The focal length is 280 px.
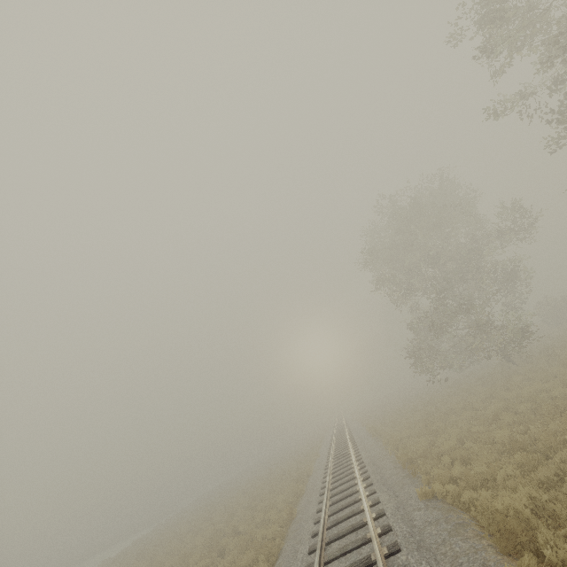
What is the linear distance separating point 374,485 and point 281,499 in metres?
8.88

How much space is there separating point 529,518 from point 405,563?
2640 millimetres

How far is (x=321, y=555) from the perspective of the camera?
7.49m

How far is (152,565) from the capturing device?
1786 centimetres

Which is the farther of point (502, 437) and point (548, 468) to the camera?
point (502, 437)

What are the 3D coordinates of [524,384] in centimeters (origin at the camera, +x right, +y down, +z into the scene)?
(1253, 527, 1472)

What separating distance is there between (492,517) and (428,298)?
1572cm

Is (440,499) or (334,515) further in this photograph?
(334,515)

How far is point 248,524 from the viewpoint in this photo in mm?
15312

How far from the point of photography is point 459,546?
18.7 feet

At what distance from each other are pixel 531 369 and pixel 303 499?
49.6 feet

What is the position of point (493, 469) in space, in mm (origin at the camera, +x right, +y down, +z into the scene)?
(5820, 5156, 7875)

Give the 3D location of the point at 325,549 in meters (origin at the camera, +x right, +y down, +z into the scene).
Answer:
(1.18, 7.46, 7.95)

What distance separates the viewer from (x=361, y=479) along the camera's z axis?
1216 centimetres

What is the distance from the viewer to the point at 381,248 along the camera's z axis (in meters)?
27.5

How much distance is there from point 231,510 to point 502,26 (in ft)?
107

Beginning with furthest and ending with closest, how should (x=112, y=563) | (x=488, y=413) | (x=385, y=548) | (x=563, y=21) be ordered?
1. (x=112, y=563)
2. (x=488, y=413)
3. (x=563, y=21)
4. (x=385, y=548)

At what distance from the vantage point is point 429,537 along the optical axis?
6.47 meters

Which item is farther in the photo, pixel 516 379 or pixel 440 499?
pixel 516 379

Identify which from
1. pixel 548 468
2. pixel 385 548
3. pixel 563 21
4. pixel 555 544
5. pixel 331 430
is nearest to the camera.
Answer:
pixel 555 544

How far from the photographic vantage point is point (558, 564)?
14.9 feet

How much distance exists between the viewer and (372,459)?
15297 mm

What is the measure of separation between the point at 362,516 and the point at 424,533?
2.64 meters
